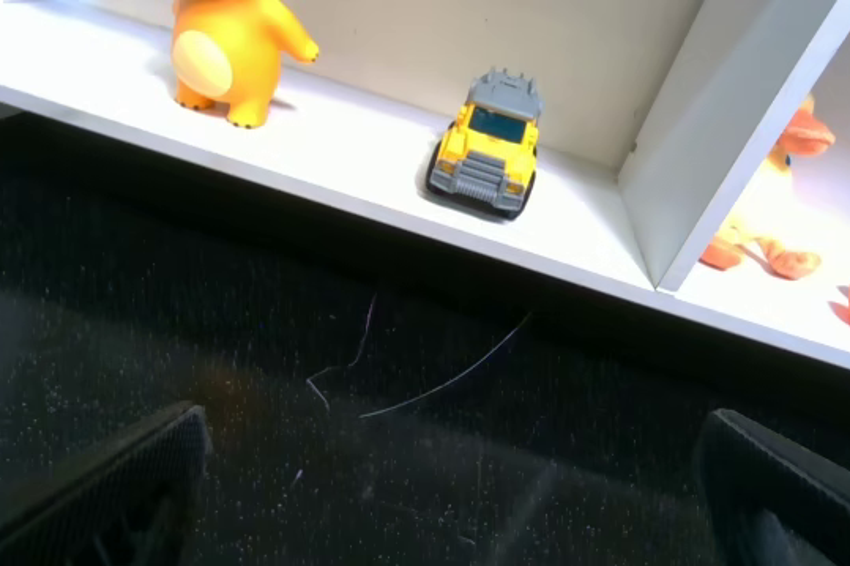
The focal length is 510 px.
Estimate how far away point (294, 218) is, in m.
0.435
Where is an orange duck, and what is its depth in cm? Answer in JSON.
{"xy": [760, 202], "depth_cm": 33.6}
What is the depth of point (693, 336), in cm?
43.9
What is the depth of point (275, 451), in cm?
25.8
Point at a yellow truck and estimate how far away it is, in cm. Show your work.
Position in the image: (488, 144)
Opposite edges: (452, 124), (536, 155)
Span in pixels = sqrt((536 - 452)**2 + (155 - 124)**2) = 90 px
Actual span ~ 5.3 cm
Depth = focal length * actual span / span in pixels = 510 * 5.3 / 90 = 30.0 cm
